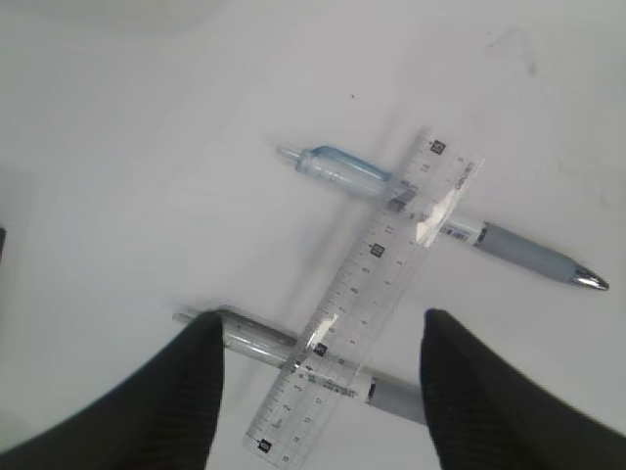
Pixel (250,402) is 0.0 centimeters above the tabletop.
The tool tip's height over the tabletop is 9.5 centimeters.
